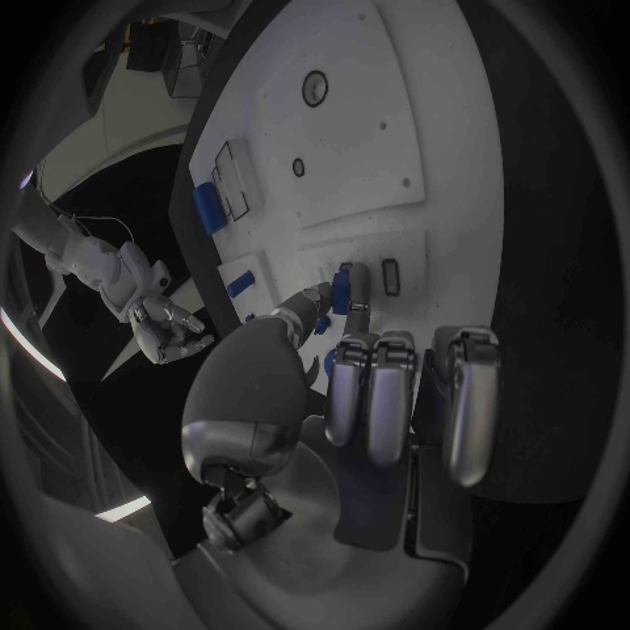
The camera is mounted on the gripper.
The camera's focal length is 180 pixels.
Operator: Figure out the depth difference between the spot at (293, 209) and the closer spot at (307, 184)
A rough figure will do. Answer in a sentence.
Robot: The depth offset of the spot at (293, 209) relative to the spot at (307, 184) is 0.02 m.
Operator: Of the spot at (282, 218) and the spot at (187, 281), which is a longer way from the camera? Answer in a sentence.
Robot: Checking the spot at (282, 218) against the spot at (187, 281), the farther from the camera turns out to be the spot at (187, 281).
Operator: From where the camera stands, is the spot at (433, 290) or the spot at (330, 122) closer? Answer in a sentence.
Robot: For the spot at (433, 290) versus the spot at (330, 122), closer to the camera is the spot at (330, 122).
Operator: Depth reading at the spot at (244, 194)? A rough figure will do. Answer in a sentence.
Robot: The distance from the camera to the spot at (244, 194) is 0.16 m.
Operator: Give me the direct distance from the spot at (293, 209) to the spot at (433, 290). A rough figure will do. Answer in a sentence.
Robot: The straight-line distance between the spot at (293, 209) and the spot at (433, 290) is 0.13 m.
